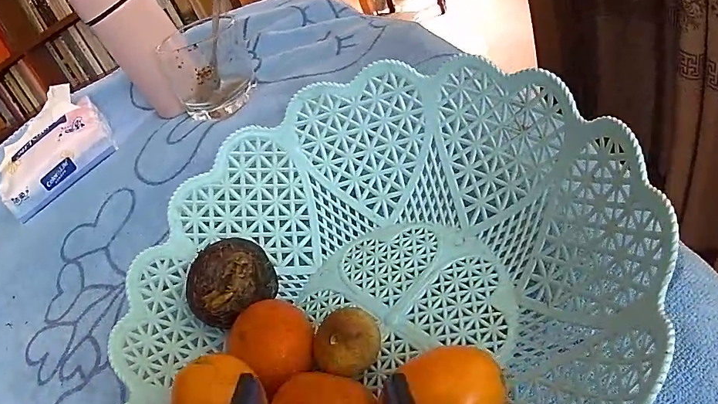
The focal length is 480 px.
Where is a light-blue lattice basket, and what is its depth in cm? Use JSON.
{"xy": [578, 243], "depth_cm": 15.4}
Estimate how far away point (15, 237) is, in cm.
39.2
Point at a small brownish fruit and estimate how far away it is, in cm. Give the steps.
Pixel: (345, 341)
Endpoints: (314, 335), (380, 349)
Span in pixels = sqrt((380 - 314)^2 + (349 - 335)^2) = 67 px
Physical span ≈ 2.6 cm
Depth = focal length * physical span / span in pixels = 480 * 2.6 / 67 = 18.6 cm
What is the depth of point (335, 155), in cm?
23.3
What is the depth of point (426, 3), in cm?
241.4
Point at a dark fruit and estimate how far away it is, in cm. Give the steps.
Pixel: (233, 281)
Endpoints: (188, 307), (266, 254)
Span in pixels = sqrt((266 - 188)^2 + (307 - 254)^2) = 94 px
Physical span ≈ 4.1 cm
Depth = focal length * physical span / span in pixels = 480 * 4.1 / 94 = 20.9 cm
